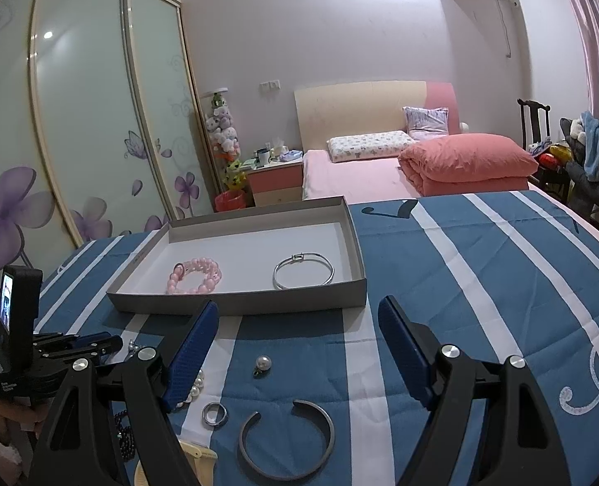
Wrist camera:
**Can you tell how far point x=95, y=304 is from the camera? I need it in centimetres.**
30.0

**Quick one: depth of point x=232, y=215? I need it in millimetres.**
422

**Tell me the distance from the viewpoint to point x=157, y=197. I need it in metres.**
1.445

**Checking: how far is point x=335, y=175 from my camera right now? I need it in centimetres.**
149.6

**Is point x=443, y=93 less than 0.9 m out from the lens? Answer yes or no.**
no

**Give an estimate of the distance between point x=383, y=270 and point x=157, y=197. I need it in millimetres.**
1575

